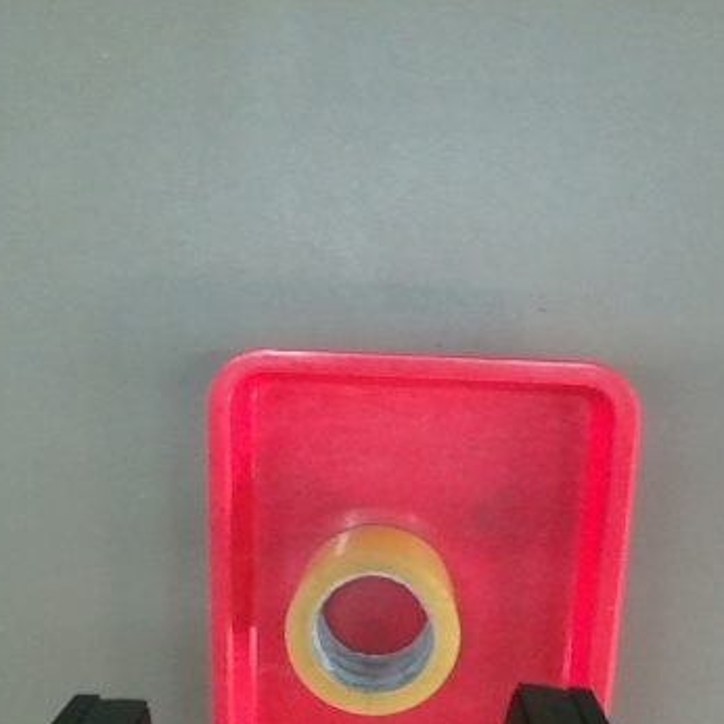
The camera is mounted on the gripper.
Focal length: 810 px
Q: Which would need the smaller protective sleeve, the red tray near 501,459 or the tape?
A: the tape
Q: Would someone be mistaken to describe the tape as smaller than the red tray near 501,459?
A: no
